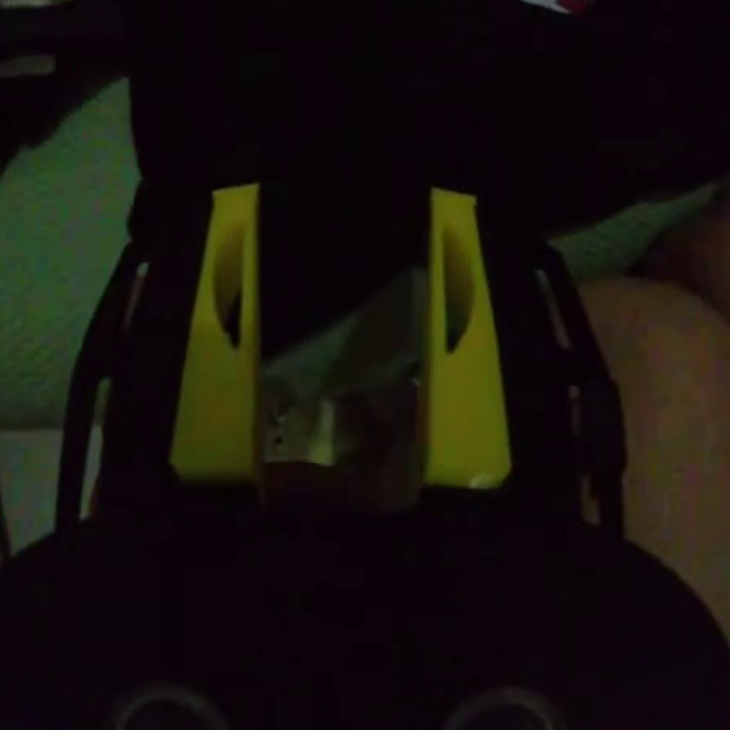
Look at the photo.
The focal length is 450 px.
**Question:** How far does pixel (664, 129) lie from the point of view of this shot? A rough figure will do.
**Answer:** It's roughly 0.33 m from the lens.

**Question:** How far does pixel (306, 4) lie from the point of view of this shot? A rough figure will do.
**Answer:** It's roughly 0.28 m from the lens.

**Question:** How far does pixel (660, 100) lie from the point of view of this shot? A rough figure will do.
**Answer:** It's roughly 0.33 m from the lens.

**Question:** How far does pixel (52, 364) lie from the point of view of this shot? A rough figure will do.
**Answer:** It's roughly 0.29 m from the lens.

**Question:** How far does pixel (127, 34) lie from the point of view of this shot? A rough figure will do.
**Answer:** It's roughly 0.24 m from the lens.

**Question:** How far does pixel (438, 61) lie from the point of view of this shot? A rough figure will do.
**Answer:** It's roughly 0.30 m from the lens.

